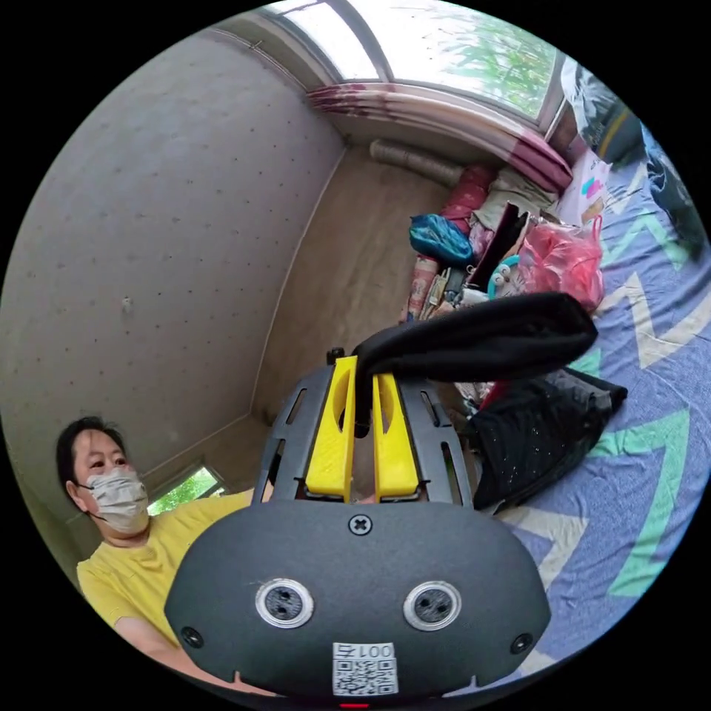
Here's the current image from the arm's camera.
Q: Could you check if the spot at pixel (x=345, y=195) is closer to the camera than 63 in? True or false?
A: False.
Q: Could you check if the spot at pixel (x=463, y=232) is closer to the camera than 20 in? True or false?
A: False.
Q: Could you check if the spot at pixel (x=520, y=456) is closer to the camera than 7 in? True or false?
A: False.
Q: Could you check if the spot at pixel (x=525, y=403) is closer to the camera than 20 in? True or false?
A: True.
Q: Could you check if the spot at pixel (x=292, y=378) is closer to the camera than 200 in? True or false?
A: True.
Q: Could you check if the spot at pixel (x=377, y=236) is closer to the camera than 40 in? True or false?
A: False.
